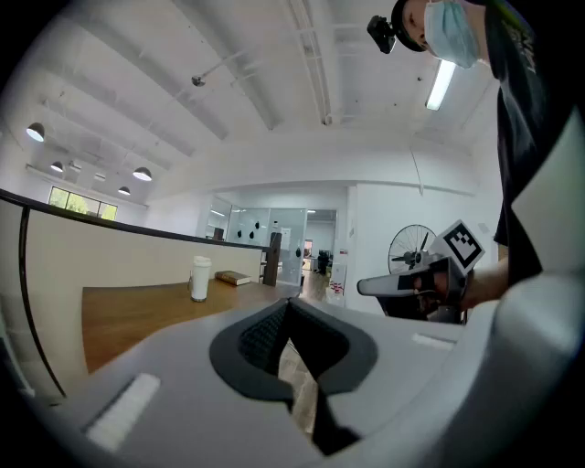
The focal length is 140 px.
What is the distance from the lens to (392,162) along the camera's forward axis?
180.5cm

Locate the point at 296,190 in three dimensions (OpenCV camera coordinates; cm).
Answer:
(20.7, -132.8, 428.3)

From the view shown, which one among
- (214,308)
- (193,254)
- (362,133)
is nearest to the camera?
(214,308)

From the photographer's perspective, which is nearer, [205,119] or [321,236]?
[205,119]

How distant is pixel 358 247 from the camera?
180.1 centimetres

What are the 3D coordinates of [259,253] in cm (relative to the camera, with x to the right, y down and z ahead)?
(-36.1, 25.1, 157.8)

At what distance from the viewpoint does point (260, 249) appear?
1587 millimetres

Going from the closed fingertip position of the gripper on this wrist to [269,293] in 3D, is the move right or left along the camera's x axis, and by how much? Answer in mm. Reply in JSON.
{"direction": "left", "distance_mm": 136}

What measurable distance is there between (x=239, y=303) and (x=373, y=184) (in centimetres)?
228.4

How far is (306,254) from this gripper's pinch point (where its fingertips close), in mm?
4720

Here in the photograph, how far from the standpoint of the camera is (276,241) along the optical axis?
224.3 cm

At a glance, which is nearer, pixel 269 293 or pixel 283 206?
pixel 269 293

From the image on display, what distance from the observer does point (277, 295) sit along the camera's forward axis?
31.02 inches

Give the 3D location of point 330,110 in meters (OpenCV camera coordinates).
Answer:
(0.715, -2.168, 1.923)

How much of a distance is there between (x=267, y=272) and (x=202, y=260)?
155.7cm

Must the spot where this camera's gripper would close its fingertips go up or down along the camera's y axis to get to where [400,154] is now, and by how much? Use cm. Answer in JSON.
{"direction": "up", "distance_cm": 136.1}

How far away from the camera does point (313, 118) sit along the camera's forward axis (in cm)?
229.4

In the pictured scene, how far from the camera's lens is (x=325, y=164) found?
7.055ft

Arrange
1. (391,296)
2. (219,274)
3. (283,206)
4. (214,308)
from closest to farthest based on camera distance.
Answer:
(391,296)
(214,308)
(219,274)
(283,206)

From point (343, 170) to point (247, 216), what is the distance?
3.711 m

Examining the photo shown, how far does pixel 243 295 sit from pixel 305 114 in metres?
3.142

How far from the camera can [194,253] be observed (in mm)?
774

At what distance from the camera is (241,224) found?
4836mm

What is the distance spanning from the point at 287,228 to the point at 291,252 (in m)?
0.779

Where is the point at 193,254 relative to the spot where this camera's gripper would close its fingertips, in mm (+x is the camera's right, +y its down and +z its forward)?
(-622, 89, 658)

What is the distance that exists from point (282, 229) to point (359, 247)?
2.815 meters

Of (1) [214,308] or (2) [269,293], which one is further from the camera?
(2) [269,293]
